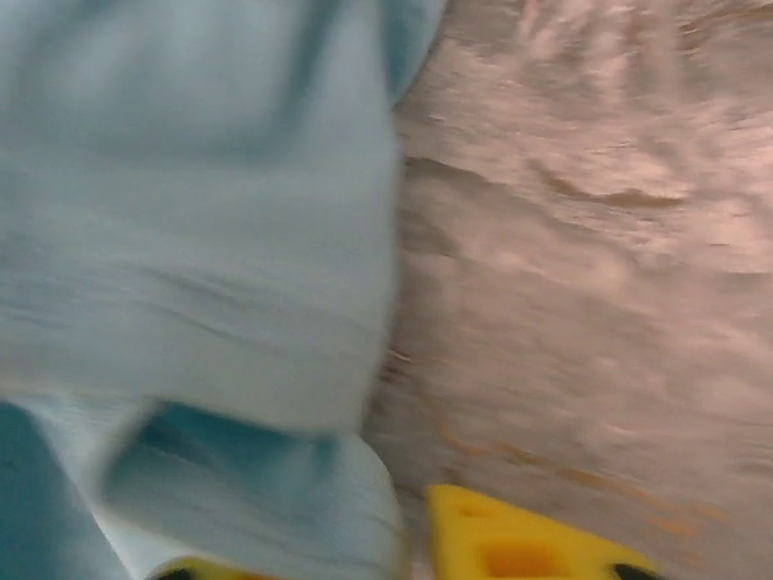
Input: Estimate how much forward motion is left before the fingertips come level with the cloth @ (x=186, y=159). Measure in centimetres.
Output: The cloth @ (x=186, y=159): 10.0 cm.
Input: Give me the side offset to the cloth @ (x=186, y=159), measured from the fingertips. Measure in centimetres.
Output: 6.7 cm left to line up with the cloth @ (x=186, y=159).
